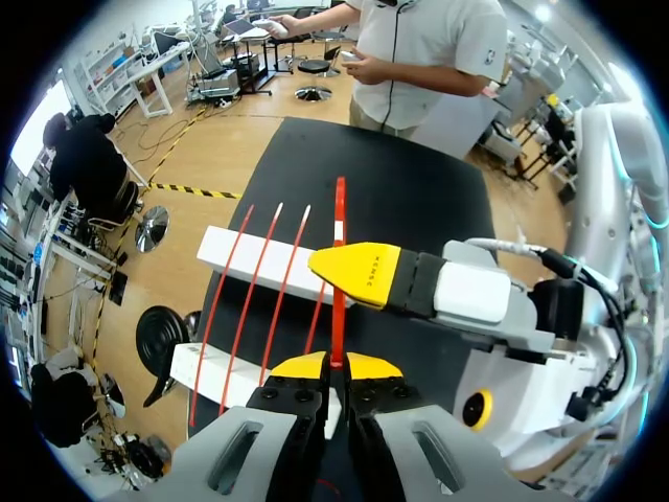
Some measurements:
farther from camera (point (256, 296) vs point (510, 169)):
Point (510, 169)
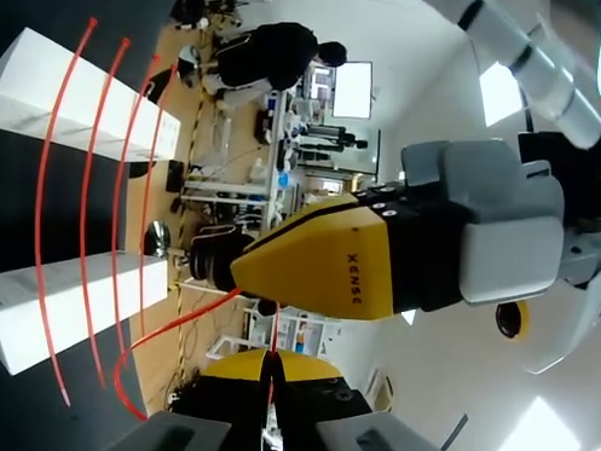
farther from camera (point (241, 154) vs point (266, 145)):
Point (266, 145)
